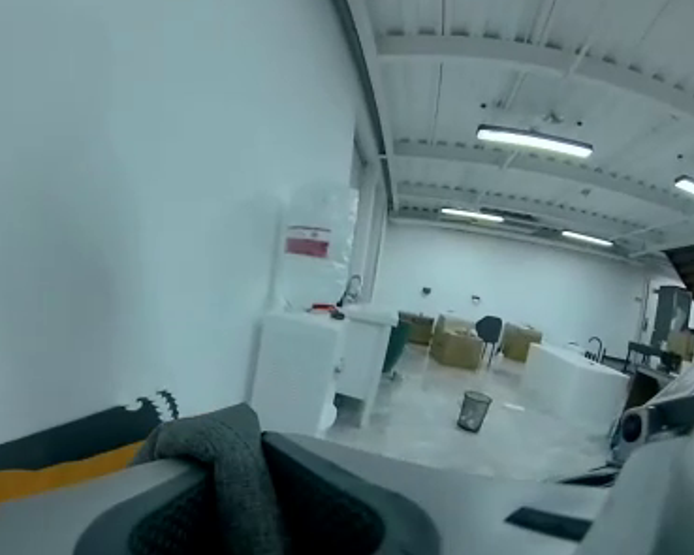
Input: At what distance from the camera does the spot at (119, 251) appear?
Output: 430 millimeters.
Input: Which one is closer to the lens, the spot at (471, 119) or the spot at (130, 348), in this image?
Output: The spot at (130, 348).
Input: Could you check which is nearer to the camera, the spot at (8, 187) or the spot at (256, 399)?
Output: The spot at (8, 187).
Input: In three-dimensional space, how far apart are the spot at (264, 397) and the spot at (8, 187)?
Output: 1001 millimeters.
Input: Relative to the camera, is the spot at (264, 397) farther off than the spot at (495, 172)? (Y/N)
Output: N.
